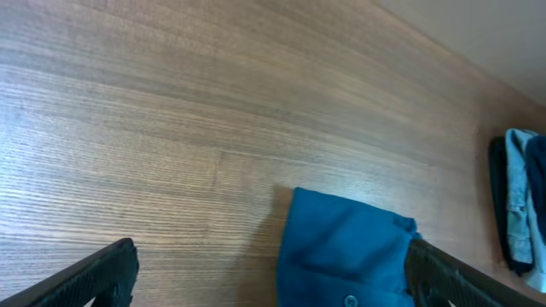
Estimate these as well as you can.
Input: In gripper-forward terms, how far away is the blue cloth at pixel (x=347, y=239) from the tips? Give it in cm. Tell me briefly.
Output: Roughly 17.7 cm.
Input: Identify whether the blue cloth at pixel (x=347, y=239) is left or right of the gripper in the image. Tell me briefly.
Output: Right, judging by the image.
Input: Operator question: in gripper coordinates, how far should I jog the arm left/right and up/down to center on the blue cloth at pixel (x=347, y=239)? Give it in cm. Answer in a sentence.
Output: Shift 8.7 cm to the right and 16.0 cm down.
